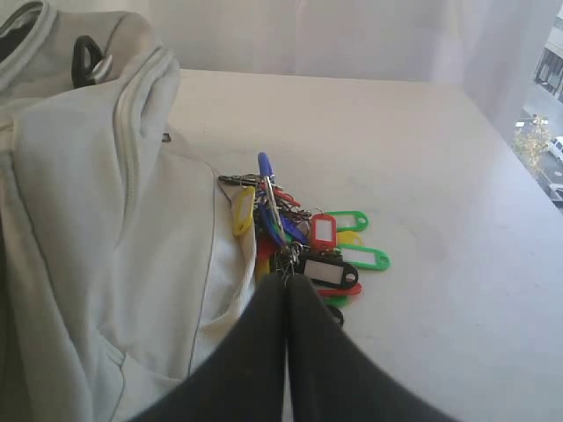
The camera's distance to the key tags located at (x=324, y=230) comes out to thirty-seven centimetres.
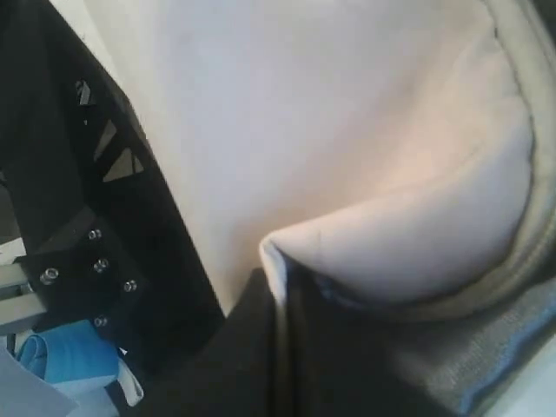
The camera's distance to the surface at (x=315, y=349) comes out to eight centimetres.
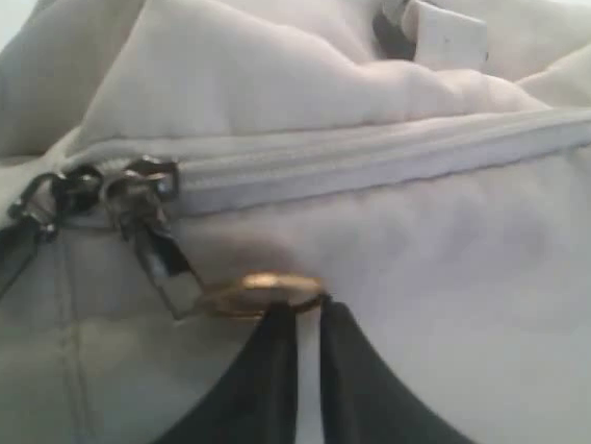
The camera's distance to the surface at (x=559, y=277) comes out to fifteen centimetres.
